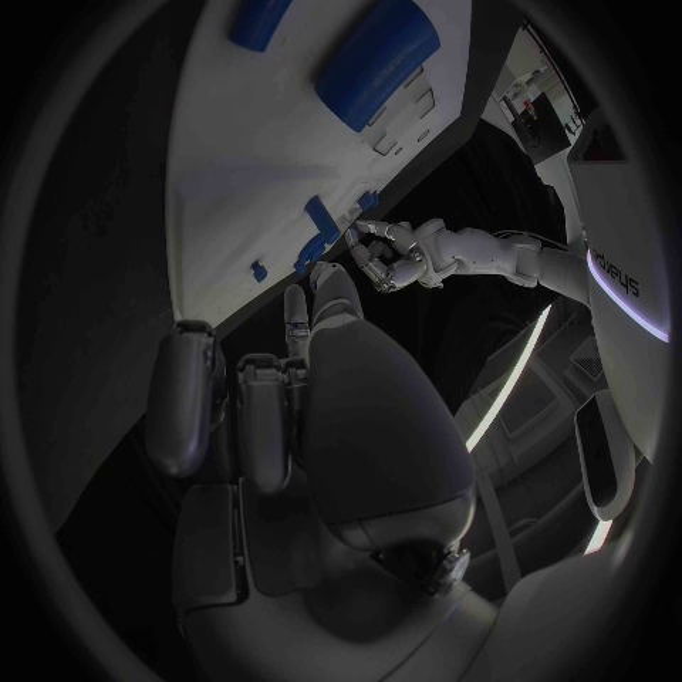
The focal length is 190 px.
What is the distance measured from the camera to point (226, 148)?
67 mm

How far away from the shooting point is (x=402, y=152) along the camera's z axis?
0.712 feet

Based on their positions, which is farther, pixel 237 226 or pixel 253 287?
pixel 253 287

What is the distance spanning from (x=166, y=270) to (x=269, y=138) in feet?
0.328

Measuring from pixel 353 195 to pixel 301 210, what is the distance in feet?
0.424

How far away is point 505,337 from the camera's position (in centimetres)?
121.3

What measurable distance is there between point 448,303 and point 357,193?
995mm

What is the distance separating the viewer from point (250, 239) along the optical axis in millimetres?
134

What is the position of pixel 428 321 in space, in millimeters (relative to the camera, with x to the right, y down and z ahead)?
(522, -72, 1027)

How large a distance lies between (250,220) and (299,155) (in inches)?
2.02

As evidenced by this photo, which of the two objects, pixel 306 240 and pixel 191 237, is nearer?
pixel 191 237

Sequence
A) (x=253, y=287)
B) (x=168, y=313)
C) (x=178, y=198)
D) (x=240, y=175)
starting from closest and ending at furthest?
(x=178, y=198) → (x=240, y=175) → (x=168, y=313) → (x=253, y=287)

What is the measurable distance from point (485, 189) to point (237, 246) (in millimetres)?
1465

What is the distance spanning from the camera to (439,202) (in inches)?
34.52

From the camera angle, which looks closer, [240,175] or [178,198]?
[178,198]

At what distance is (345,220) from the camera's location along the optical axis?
339 millimetres

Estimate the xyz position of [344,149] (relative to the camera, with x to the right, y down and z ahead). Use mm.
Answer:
(7, -136, 143)

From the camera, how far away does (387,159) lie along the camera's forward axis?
21.2cm

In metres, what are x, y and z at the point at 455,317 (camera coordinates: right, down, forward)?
(0.736, -0.100, 1.063)

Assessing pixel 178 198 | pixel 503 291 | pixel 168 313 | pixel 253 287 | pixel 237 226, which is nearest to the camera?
pixel 178 198

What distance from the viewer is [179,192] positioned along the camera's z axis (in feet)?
0.199

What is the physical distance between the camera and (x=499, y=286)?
3.446ft

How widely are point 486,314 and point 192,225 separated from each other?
5.027 ft
